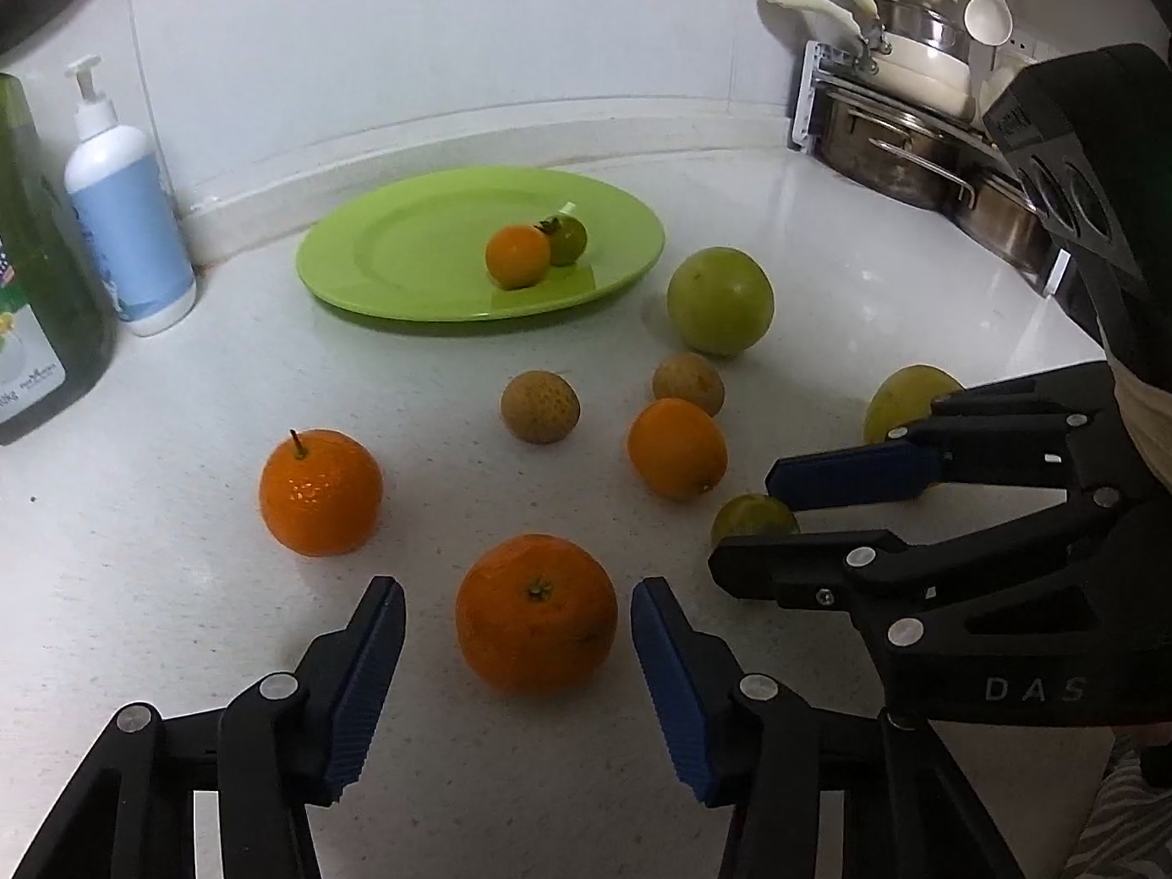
To reach the large orange near (x=537, y=613) in this image, which way should the blue pump bottle go vertically?
Answer:
down
To bring the small orange fruit near (x=517, y=256) over to the large orange near (x=537, y=613), does the robot need to move it down or up in the image?
Answer:
down
Is the brown speckled fruit near (x=539, y=406) located up or down from the small orange fruit near (x=517, y=256), as seen in the picture?
Answer:
down
The mid-size orange near (x=676, y=448) is fixed in place. Closer to the camera or farther from it: which way does the small green fruit near (x=566, y=239) have to go to reach it?
Answer:
closer
For a robot that picked up the blue pump bottle, which way would it carry it to reach the big green round fruit near (x=720, y=300), left or right in the frame?
Answer:
right
Please say whether the stemmed orange near (x=321, y=491) appears left or right of the small green fruit near (x=566, y=239) in the photo.
Answer:
left
